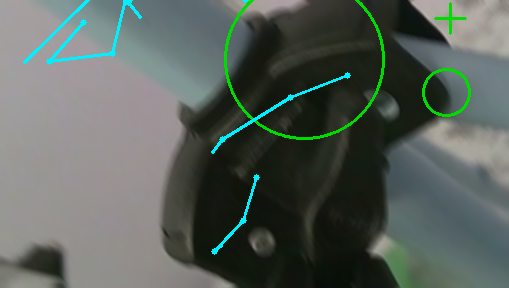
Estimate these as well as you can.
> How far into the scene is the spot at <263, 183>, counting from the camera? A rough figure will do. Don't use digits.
Four inches.
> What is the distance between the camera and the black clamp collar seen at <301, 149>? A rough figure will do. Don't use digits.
Four inches.
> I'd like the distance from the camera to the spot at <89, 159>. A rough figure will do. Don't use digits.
Thirty inches.
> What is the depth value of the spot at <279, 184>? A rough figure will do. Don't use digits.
Four inches.
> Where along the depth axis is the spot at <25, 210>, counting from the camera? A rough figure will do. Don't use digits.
Twenty-eight inches.
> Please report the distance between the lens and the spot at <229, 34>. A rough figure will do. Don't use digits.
Five inches.
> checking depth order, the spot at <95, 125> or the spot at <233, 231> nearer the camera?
The spot at <233, 231>.
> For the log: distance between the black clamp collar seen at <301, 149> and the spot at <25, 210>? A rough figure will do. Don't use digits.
Twenty-six inches.
